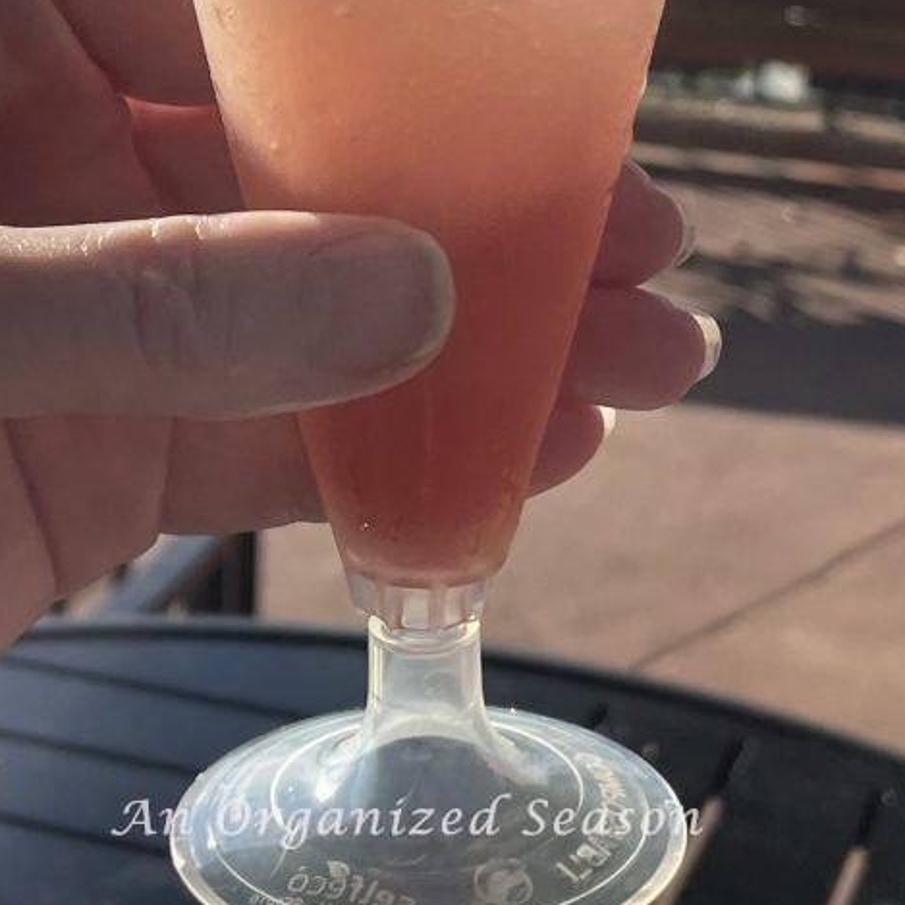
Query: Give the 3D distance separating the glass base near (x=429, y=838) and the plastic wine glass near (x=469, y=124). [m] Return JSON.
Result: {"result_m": 0.087}
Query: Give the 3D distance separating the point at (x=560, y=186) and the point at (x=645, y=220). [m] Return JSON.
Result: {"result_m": 0.076}
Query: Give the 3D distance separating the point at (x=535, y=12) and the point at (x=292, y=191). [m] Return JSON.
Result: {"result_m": 0.037}
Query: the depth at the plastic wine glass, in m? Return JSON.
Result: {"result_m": 0.318}
